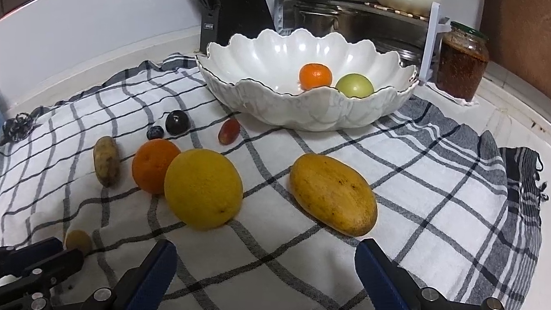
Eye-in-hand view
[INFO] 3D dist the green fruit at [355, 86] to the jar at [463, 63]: 280 mm
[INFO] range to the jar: 327 mm
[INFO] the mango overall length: 73 mm
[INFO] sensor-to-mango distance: 168 mm
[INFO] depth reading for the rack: 343 mm
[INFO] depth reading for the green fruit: 268 mm
